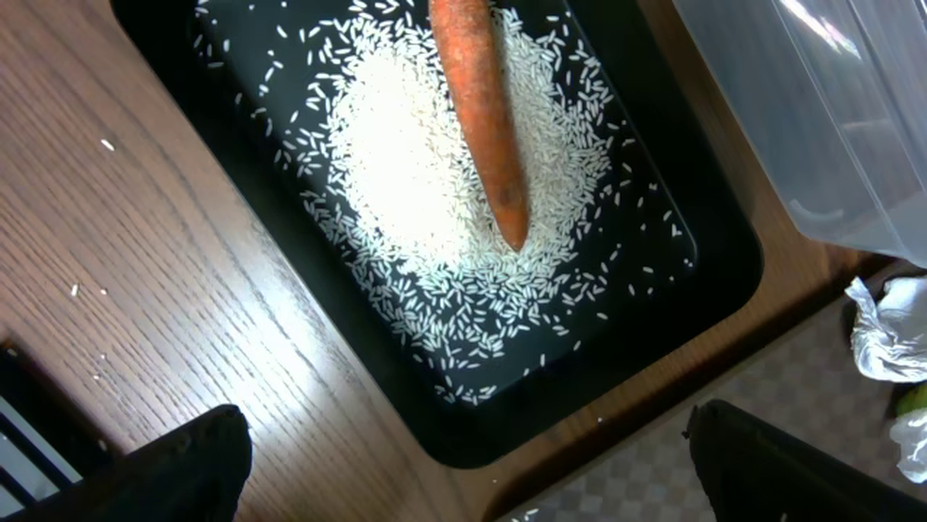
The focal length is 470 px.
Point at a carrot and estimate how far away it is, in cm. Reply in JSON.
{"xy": [461, 23], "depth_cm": 20.4}
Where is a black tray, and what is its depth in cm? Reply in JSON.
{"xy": [468, 434], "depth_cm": 25.1}
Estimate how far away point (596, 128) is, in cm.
24.2
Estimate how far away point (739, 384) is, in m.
0.27
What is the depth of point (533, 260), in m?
0.25
